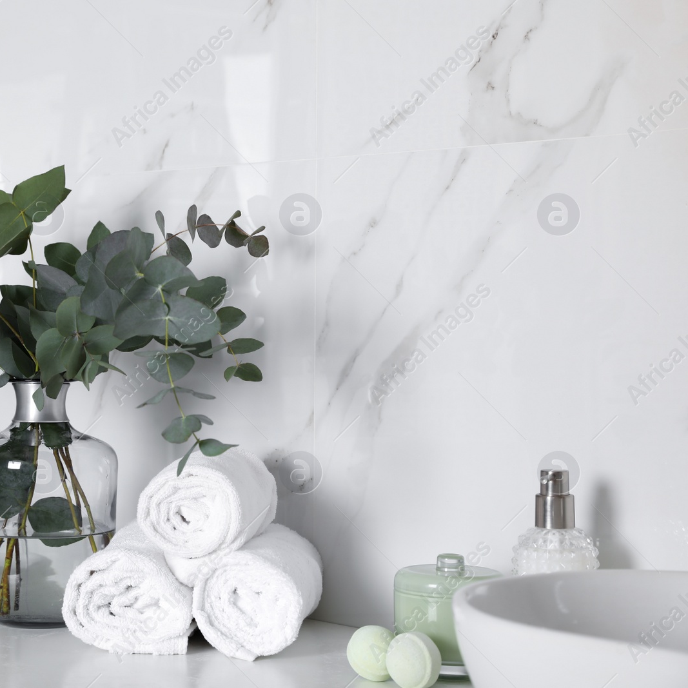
Prompt: Is the soap dispenser at (554, 532) more distant from the camera than 3 m? Write 1 for yes and 0 for no.
Response: 0

Prompt: Need depth of the glass vase at (34, 511) from the camera.
Response: about 1.48 m

Prompt: Please determine how far apart the white terry towel at (208, 503) and the glass vase at (34, 511) are.
Response: about 0.20 m

Prompt: Range to the jar lid at (440, 577)?
Response: about 1.32 m

Prompt: From the camera, how far is the green glass jar at (435, 603)?
Response: about 1.31 m

Prompt: distance camera the white terry towel at (208, 503)
Response: about 1.39 m

Prompt: What distance separates pixel (555, 435) from the camera?
Response: about 1.38 m

Prompt: So is pixel (165, 530) further from the camera than 0.9 m, would you say? Write 1 for yes and 0 for no.
Response: 1

